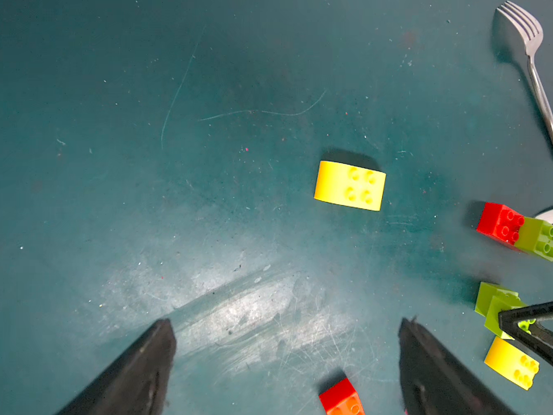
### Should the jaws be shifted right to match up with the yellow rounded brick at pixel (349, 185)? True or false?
True.

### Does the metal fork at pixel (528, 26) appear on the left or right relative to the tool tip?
right

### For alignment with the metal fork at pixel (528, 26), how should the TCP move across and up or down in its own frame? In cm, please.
24.4 right / 9.3 up

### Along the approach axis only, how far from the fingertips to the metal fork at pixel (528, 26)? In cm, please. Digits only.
25.5

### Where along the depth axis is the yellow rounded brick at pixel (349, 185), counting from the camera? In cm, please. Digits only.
23.1

